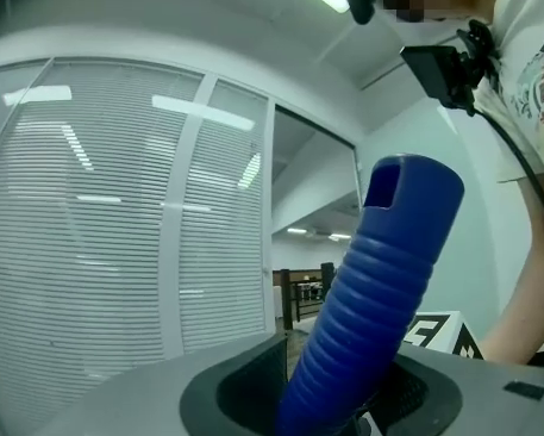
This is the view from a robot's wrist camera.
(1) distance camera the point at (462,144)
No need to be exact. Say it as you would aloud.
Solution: Seventy centimetres.
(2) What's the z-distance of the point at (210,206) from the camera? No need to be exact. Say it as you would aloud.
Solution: Ninety-two centimetres.
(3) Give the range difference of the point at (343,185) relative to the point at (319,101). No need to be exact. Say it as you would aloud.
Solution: Eighty-eight centimetres.
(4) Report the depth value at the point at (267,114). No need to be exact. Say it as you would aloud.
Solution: One hundred twenty-five centimetres.
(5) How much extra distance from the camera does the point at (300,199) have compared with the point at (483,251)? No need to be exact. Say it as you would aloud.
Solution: Two hundred ninety-five centimetres.
